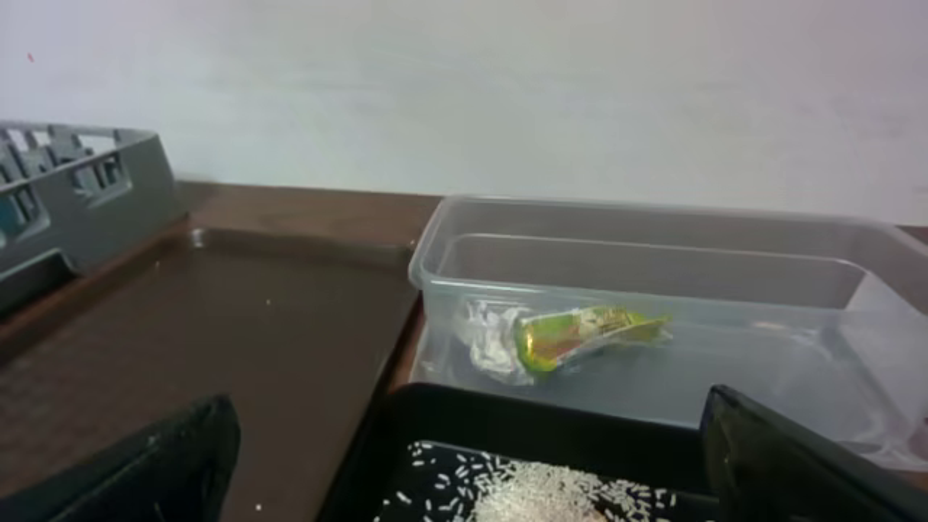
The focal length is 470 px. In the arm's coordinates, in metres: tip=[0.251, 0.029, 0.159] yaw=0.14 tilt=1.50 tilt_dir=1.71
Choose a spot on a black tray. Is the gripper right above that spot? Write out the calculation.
Black tray: at (616, 448)
Spot straight below the gripper: below the image
Offset right in the image ~ 0.083 m
Offset up in the image ~ 0.110 m
Image right, in the arm's axes = (cos(yaw), sin(yaw)) = (cos(0.14), sin(0.14)) = (0.990, 0.140)
Image up, in the arm's axes = (-sin(yaw), cos(yaw)) = (-0.140, 0.990)
Move = offset right * image right + offset up * image up = 0.083 * (0.990, 0.140) + 0.110 * (-0.140, 0.990) = (0.067, 0.121) m
Goal = tip + move = (0.251, 0.029) + (0.067, 0.121) = (0.318, 0.150) m
Distance to move = sqrt(0.067**2 + 0.121**2) = 0.138 m
Lined up (within 0.02 m)? 0.138 >= 0.02, so no
